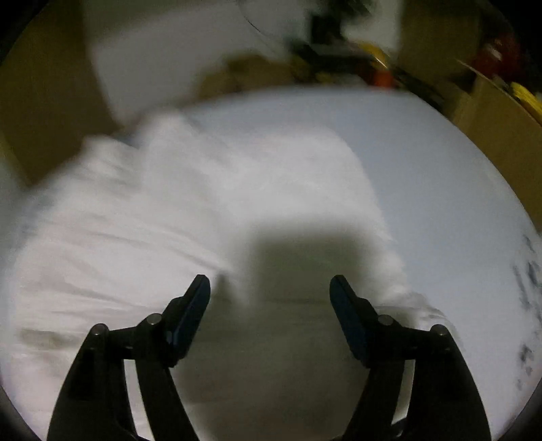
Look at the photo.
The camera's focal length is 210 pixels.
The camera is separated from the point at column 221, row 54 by 123.5 centimeters.
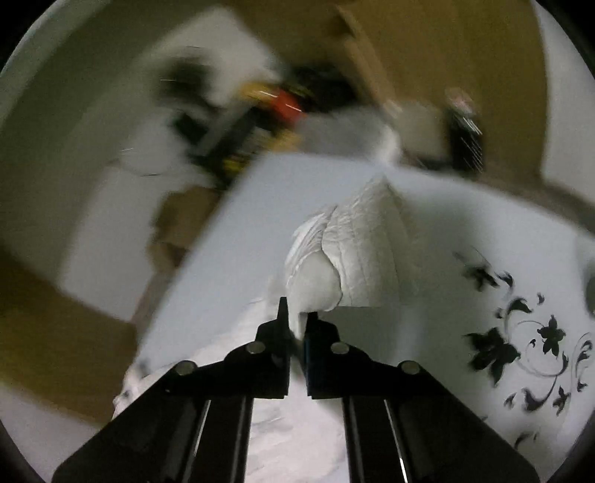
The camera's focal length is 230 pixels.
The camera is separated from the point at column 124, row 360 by 121.3 centimeters.
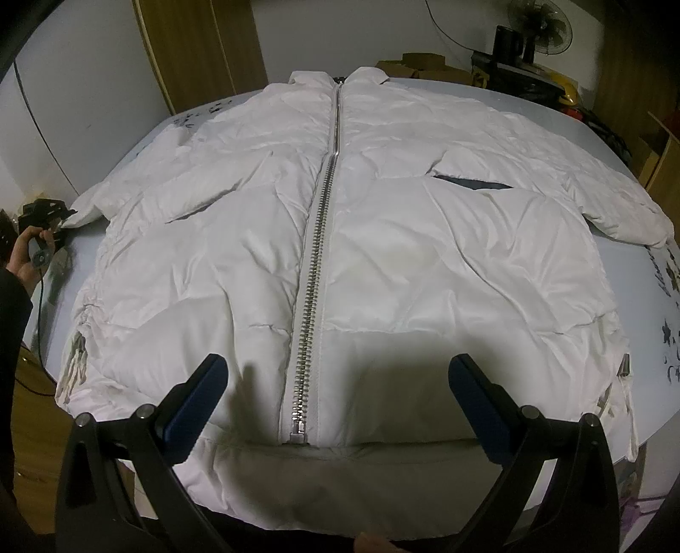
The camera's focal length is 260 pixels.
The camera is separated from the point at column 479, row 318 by 12.8 centimeters.
